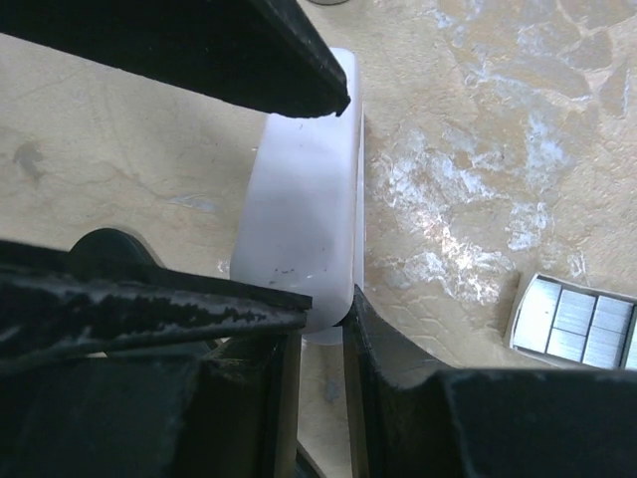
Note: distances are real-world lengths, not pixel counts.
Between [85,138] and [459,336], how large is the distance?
195 mm

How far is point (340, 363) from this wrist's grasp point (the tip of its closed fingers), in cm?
3.4

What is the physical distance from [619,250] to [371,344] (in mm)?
122

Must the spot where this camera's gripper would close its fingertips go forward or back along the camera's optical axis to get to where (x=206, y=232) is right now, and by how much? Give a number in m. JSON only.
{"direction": "forward", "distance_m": 0.026}

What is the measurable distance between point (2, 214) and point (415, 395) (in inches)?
9.04

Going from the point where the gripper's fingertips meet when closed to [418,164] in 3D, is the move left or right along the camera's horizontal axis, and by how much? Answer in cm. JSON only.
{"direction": "right", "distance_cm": 4.0}

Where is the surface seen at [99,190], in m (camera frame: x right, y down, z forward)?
(-0.108, -0.026, 0.185)

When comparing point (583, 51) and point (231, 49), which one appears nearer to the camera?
point (231, 49)

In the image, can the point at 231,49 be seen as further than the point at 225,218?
No

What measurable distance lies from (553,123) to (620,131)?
0.081ft

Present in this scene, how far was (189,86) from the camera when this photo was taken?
2.88 inches

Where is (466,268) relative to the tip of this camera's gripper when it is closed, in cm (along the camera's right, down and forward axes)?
(5.8, -0.9, 0.8)

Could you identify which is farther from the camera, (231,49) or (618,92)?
(618,92)

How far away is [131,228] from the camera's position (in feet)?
0.594

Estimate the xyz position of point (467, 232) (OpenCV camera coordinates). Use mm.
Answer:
(57, -5, 158)

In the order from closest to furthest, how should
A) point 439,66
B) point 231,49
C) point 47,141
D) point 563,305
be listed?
point 231,49, point 563,305, point 439,66, point 47,141

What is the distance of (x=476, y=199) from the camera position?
0.159m

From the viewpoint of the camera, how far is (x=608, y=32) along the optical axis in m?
0.156

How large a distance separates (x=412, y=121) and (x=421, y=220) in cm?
4.2

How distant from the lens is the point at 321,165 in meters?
0.101

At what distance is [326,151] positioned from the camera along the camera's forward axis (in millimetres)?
103

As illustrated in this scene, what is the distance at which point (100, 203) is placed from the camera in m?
0.185

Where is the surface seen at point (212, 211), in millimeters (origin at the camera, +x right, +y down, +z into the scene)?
(-51, -15, 176)

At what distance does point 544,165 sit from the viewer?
0.511ft

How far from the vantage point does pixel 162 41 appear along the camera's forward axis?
0.200 ft

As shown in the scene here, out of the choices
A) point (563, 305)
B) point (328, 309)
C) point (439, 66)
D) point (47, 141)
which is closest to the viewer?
point (328, 309)
